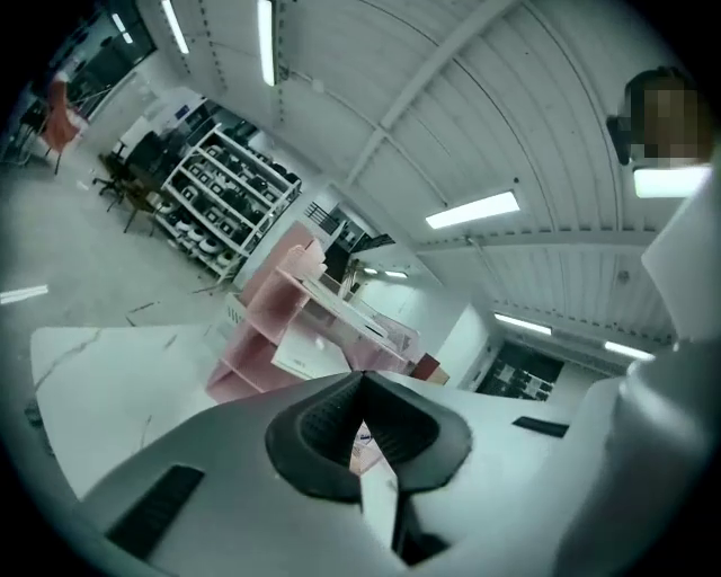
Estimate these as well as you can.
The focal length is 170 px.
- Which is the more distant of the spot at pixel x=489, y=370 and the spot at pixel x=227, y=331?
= spot at pixel x=489, y=370
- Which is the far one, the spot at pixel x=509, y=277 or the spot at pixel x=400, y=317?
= spot at pixel x=400, y=317
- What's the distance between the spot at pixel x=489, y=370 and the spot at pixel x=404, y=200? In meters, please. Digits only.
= 5.00
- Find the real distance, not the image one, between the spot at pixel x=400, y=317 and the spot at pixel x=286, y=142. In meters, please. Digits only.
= 4.79
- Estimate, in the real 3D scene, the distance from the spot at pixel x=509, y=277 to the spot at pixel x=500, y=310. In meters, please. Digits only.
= 1.19
